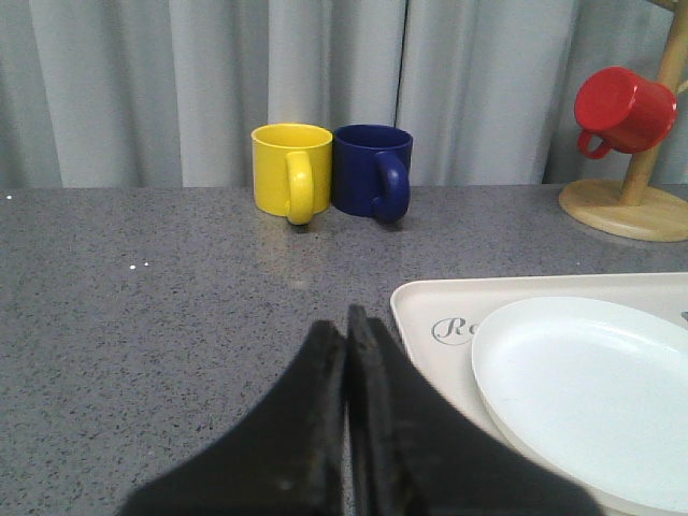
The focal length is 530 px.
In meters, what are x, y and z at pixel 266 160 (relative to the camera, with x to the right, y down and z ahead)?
(-0.083, -0.077, 0.556)

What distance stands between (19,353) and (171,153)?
13.30 inches

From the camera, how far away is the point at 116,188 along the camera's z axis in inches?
24.87

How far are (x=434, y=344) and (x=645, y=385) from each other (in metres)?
0.14

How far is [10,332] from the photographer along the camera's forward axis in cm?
39.0

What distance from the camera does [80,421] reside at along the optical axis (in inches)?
12.57

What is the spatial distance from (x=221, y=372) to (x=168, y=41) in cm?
39.8

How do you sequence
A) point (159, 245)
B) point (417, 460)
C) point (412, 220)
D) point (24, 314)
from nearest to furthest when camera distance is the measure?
point (417, 460) < point (24, 314) < point (159, 245) < point (412, 220)

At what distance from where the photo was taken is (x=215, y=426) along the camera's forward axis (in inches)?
12.54

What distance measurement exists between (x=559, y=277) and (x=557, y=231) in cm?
12.2

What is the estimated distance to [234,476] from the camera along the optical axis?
61 millimetres

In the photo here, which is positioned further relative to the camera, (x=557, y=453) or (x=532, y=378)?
(x=532, y=378)

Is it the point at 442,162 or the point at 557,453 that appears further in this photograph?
the point at 442,162

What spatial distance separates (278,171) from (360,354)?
0.47m

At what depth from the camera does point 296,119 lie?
0.62m

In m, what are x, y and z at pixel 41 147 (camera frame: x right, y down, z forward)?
(-0.364, -0.103, 0.638)

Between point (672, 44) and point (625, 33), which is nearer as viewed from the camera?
point (672, 44)

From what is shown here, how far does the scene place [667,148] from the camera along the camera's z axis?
71.1cm

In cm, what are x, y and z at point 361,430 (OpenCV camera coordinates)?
(0.3, 3.6, 9.6)

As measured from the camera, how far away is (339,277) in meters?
0.47

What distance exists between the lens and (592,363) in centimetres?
38.0

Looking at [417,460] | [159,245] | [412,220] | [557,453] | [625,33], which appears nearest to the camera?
[417,460]

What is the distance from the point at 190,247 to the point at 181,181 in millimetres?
184
